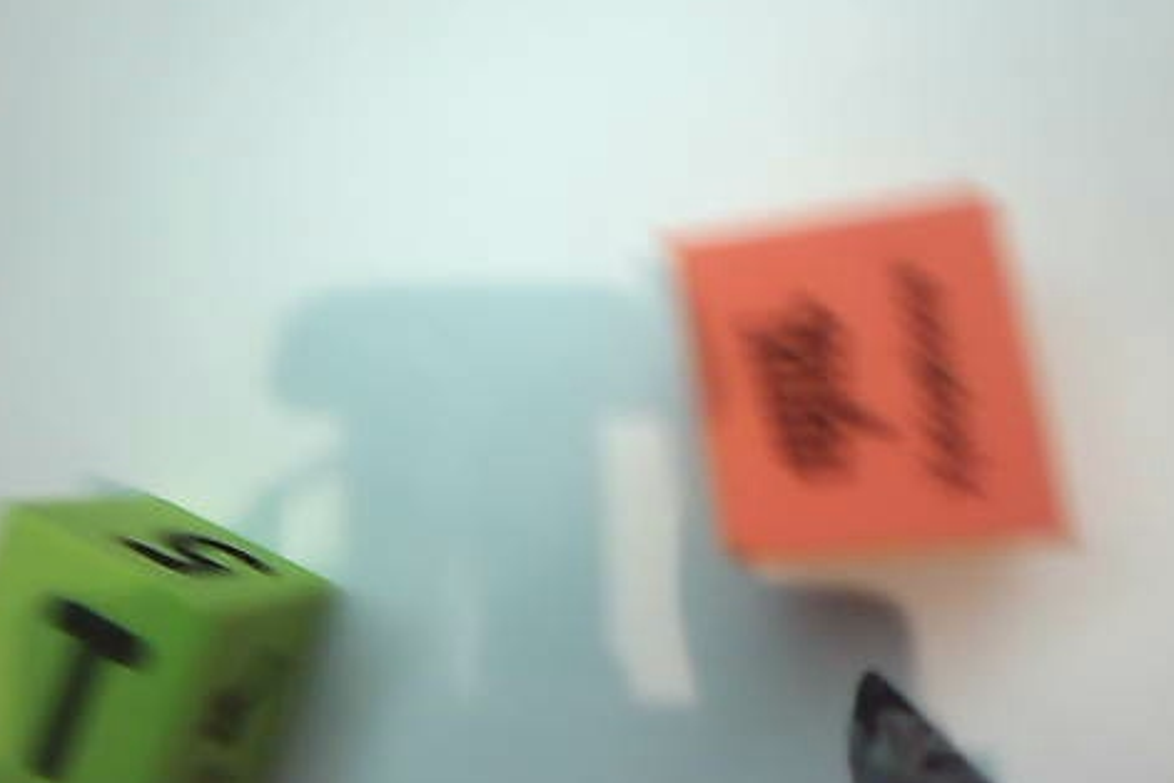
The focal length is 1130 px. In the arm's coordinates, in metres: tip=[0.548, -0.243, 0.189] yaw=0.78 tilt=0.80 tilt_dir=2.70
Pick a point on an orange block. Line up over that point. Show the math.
Orange block: pixel (863, 382)
Where the gripper would land: (694, 615)
Error right in the picture: about 0.035 m
Error up in the picture: about 0.038 m
Picture right, in the arm's axes = (cos(yaw), sin(yaw)) = (cos(0.78), sin(0.78)) = (0.711, 0.703)
Picture up, in the arm's axes = (-sin(yaw), cos(yaw)) = (-0.703, 0.711)
Move = error right * picture right + error up * picture up = 0.035 * (0.711, 0.703) + 0.038 * (-0.703, 0.711) = (-0.002, 0.052) m
Goal = tip + move = (0.548, -0.243) + (-0.002, 0.052) = (0.546, -0.191) m
Distance to move = sqrt((-0.002)^2 + 0.052^2) = 0.052 m
Already lined up (within 0.02 m)? 0.052 >= 0.02, so no
